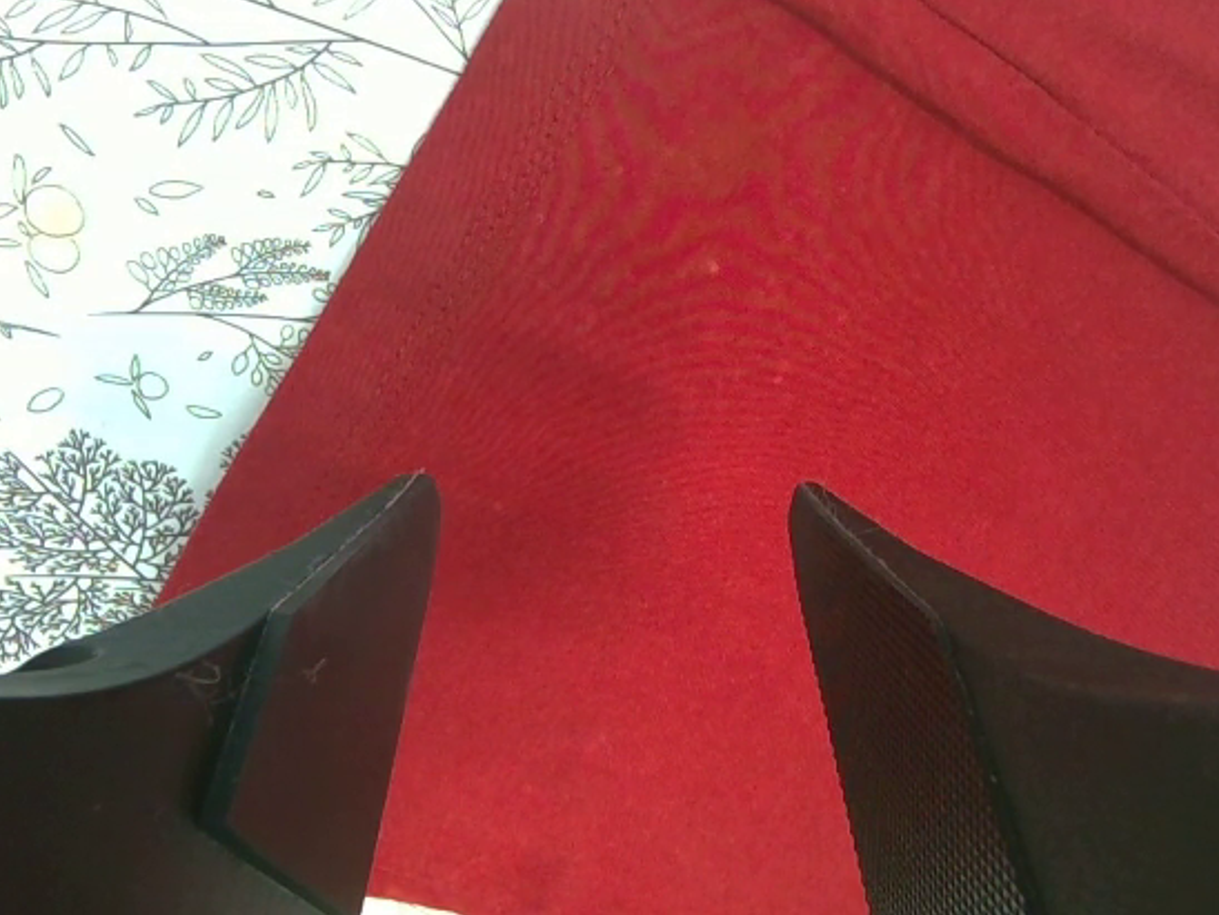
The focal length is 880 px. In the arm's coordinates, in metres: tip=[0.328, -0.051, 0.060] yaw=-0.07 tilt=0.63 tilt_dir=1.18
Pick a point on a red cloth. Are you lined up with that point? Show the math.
Red cloth: at (906, 179)
Where the gripper would land if lowered straight down: (562, 418)
Offset right in the picture: about 0.076 m
Offset up in the picture: about 0.050 m
Picture right, in the arm's axes = (cos(yaw), sin(yaw)) = (cos(-0.07), sin(-0.07)) = (0.998, -0.070)
Picture up, in the arm's axes = (-sin(yaw), cos(yaw)) = (0.070, 0.998)
Move = offset right * picture right + offset up * picture up = 0.076 * (0.998, -0.070) + 0.050 * (0.070, 0.998) = (0.079, 0.045) m
Goal = tip + move = (0.328, -0.051) + (0.079, 0.045) = (0.407, -0.006) m
Distance to move = sqrt(0.079^2 + 0.045^2) = 0.091 m
Lined up (within 0.02 m)? 0.091 >= 0.02, so no
